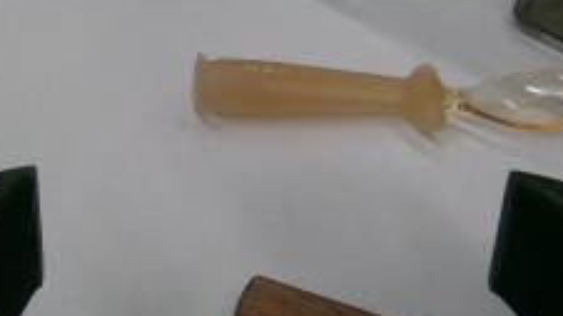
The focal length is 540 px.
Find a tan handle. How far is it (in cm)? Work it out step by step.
Pixel: (242, 88)
Edges: (194, 88), (445, 99)
Span in pixels = √((445 − 194)² + (99 − 88)²) = 251 px
Actual span ≈ 7.9 cm
Depth = focal length × actual span ÷ span in pixels = 540 × 7.9 ÷ 251 = 17.0 cm
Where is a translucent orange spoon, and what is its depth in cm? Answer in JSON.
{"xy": [554, 95], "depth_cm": 17.2}
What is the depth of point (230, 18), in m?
0.220
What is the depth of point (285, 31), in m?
0.210
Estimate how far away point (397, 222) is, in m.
0.150
